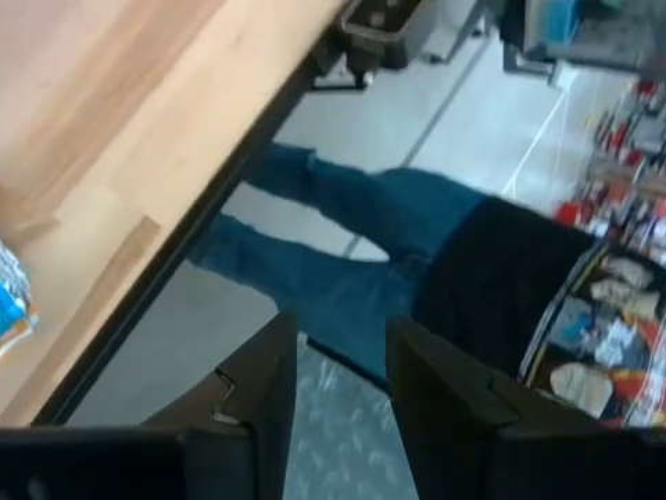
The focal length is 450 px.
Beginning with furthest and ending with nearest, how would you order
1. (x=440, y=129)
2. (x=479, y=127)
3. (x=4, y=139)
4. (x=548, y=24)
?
(x=479, y=127)
(x=440, y=129)
(x=548, y=24)
(x=4, y=139)

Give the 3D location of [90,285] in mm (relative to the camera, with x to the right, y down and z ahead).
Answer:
(-125, 18, 222)

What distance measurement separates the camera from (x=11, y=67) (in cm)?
15.9

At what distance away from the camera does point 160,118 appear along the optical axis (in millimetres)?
217

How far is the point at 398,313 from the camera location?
65.2cm

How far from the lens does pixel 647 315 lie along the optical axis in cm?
54.6

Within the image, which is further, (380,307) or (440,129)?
(440,129)

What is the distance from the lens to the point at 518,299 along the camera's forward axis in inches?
23.59

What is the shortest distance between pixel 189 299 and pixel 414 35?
4.257 feet

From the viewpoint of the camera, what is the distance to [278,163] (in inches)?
41.10

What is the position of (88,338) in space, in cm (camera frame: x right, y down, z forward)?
(-13.2, 4.8, 23.2)

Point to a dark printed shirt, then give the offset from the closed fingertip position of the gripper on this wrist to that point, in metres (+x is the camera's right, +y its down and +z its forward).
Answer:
[519,300], offset (0.238, 0.045, 0.488)

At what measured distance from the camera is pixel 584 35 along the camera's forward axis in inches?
70.20

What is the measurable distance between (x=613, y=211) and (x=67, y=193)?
15.642 ft

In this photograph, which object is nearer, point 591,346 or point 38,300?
point 38,300

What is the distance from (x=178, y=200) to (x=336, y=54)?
136mm

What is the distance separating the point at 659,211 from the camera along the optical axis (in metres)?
3.965

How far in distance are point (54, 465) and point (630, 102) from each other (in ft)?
17.678
